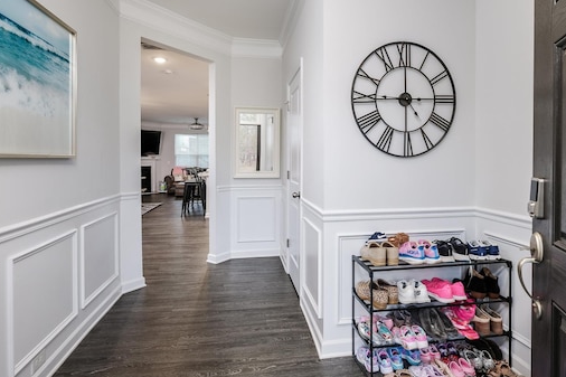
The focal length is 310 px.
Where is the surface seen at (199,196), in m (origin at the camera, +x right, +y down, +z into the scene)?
(-2.16, 0.20, 8.32)

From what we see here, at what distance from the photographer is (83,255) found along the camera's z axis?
2.25 m

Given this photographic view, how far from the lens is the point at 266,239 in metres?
4.05

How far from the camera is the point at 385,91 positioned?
1.95 meters

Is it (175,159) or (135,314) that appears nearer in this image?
(135,314)

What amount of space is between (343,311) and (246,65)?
3.08m

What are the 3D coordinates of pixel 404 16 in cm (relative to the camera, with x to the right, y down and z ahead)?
(77, -109, 194)

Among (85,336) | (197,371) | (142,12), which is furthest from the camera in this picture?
(142,12)

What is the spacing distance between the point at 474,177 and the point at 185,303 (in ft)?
8.15

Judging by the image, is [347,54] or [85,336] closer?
[347,54]

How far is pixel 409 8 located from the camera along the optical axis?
1.95 meters

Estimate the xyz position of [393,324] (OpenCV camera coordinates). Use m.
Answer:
(0.67, 0.82, 1.87)

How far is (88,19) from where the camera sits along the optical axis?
2.31 m

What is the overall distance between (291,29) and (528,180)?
2.45 meters

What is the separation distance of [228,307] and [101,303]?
98 cm

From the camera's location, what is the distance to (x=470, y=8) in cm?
199

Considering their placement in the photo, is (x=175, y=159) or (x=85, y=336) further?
(x=175, y=159)

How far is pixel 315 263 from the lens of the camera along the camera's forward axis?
2185 millimetres

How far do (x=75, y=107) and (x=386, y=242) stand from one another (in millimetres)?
2121

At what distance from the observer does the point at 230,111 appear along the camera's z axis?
388 cm

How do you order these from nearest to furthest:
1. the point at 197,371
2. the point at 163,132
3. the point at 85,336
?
the point at 197,371
the point at 85,336
the point at 163,132

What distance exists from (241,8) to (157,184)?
1003cm

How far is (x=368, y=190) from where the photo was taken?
6.48 feet
